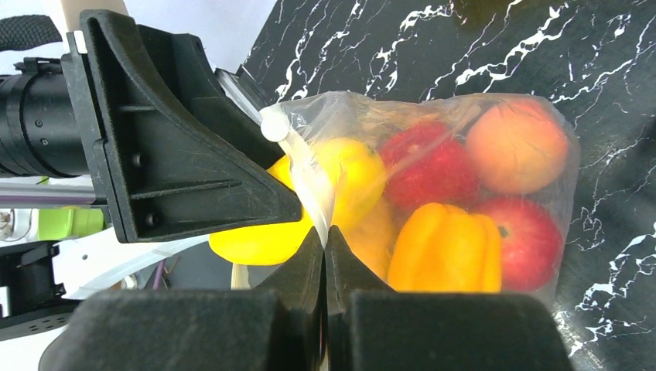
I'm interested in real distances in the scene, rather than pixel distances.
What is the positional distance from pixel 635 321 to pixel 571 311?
43 millimetres

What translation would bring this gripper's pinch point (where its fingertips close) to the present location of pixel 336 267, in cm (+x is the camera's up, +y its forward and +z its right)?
(-0.4, -5.3, 0.4)

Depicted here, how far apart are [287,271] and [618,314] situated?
0.33 metres

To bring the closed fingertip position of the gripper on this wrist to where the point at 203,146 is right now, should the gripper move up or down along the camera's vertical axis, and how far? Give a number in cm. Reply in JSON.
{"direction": "up", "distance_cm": 3.9}

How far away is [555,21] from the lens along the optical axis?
32.0 cm

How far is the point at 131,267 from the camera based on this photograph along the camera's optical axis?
1.252ft

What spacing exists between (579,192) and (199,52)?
336 millimetres

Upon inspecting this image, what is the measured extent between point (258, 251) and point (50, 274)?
329 mm

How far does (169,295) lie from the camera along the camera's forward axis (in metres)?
0.03

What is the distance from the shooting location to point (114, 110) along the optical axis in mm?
140

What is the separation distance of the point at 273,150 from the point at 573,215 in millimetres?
278

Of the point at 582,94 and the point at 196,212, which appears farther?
the point at 582,94

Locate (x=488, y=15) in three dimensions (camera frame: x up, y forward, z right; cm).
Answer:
(18.6, 35.7, 17.2)

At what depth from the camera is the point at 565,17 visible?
31.6 centimetres

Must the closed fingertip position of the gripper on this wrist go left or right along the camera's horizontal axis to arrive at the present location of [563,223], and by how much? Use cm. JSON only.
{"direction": "right", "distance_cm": 21.9}

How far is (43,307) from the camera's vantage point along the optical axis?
35.3 centimetres

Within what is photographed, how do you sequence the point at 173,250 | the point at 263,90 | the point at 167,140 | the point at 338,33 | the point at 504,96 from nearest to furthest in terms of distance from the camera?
the point at 167,140 → the point at 504,96 → the point at 173,250 → the point at 338,33 → the point at 263,90

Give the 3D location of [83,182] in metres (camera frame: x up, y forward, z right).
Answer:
(0.011, 0.589, -0.434)

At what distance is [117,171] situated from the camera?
14.5 cm

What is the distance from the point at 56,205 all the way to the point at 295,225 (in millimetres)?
618

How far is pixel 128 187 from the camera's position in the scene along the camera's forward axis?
149 mm

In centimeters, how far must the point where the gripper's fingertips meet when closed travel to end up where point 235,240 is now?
7.2

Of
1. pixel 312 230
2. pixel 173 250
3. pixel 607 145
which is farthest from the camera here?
pixel 173 250

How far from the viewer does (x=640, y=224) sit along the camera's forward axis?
0.28 m

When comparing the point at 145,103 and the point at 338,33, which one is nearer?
the point at 145,103

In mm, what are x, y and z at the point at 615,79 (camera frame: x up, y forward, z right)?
(97, 292, 253)

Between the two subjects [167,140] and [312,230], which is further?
[167,140]
